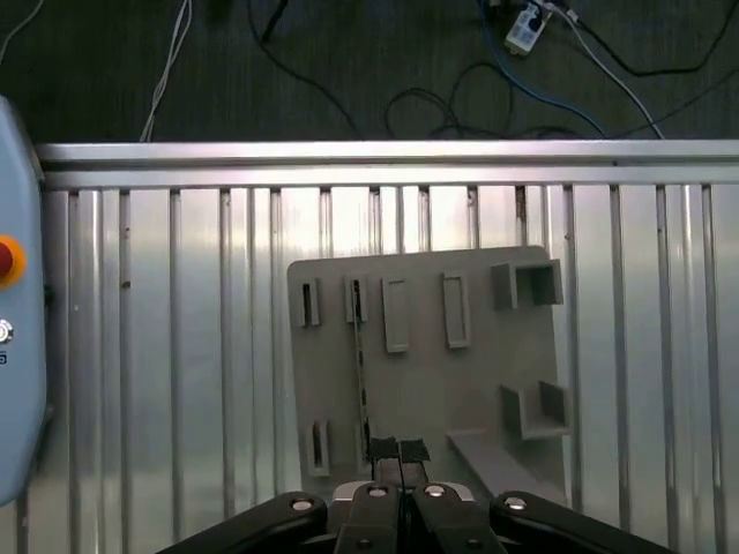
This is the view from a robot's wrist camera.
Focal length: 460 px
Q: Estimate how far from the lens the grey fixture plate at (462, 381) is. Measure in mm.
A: About 358 millimeters.
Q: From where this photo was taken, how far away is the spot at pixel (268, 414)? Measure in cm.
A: About 36 centimeters.
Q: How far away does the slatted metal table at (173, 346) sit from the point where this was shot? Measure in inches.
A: About 14 inches.
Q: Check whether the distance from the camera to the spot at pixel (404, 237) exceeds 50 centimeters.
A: No.
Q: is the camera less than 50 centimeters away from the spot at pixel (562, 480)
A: Yes.
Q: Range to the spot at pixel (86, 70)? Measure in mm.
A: About 1188 millimeters.
